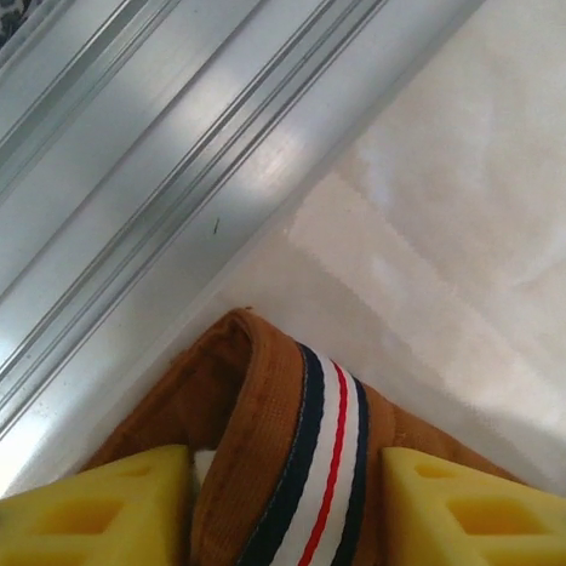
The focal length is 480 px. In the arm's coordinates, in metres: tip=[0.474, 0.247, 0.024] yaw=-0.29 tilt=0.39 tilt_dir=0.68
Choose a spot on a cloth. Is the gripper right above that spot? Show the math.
Cloth: at (246, 393)
Going straight down, the gripper lands at: (284, 468)
Error right in the image ≈ -0.009 m
Error up in the image ≈ 0.021 m
Image right, in the arm's axes = (cos(yaw), sin(yaw)) = (cos(-0.29), sin(-0.29)) = (0.958, -0.286)
Image up, in the arm's axes = (-sin(yaw), cos(yaw)) = (0.286, 0.958)
Move = error right × image right + error up × image up = -0.009 × (0.958, -0.286) + 0.021 × (0.286, 0.958) = (-0.003, 0.023) m
New position = tip + move = (0.474, 0.247) + (-0.003, 0.023) = (0.471, 0.270) m
Distance to move = √((-0.003)² + 0.023²) = 0.023 m
Lined up (within 0.02 m)? 0.023 ≥ 0.02, so no
